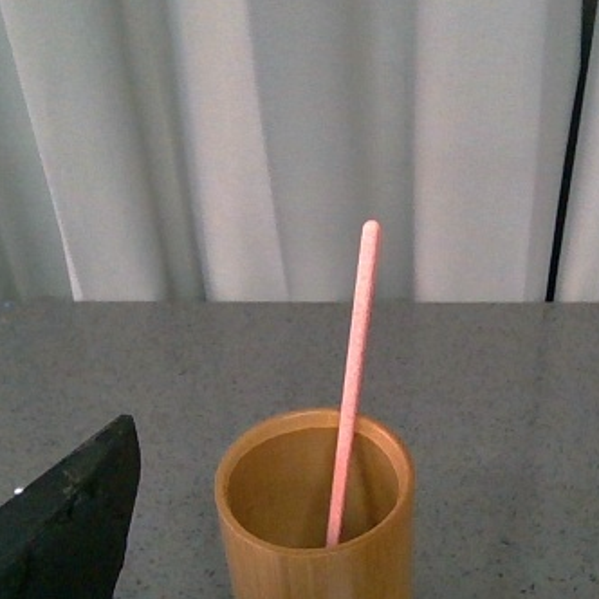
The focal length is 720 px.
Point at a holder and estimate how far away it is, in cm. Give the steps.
Location: (316, 592)
Edge pixels: (226, 554), (410, 554)
Apparent size = 410 - 226 = 184 px
True size ~ 7.5 cm
Distance = focal length * true size / apparent size = 720 * 7.5 / 184 = 29.3 cm
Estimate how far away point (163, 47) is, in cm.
58.2
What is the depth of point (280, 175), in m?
0.601
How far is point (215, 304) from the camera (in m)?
0.681
